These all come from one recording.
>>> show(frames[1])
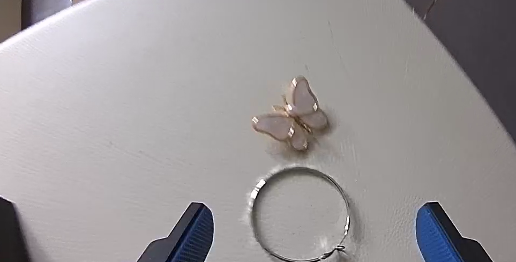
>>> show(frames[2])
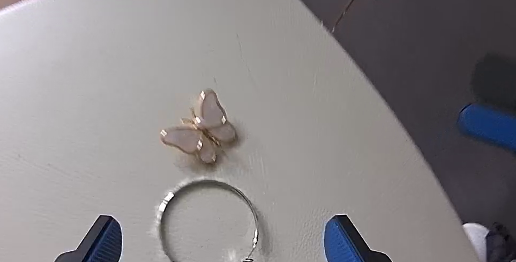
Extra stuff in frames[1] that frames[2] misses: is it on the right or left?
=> left
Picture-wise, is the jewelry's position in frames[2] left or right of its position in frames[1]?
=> left
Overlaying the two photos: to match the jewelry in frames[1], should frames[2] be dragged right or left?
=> right
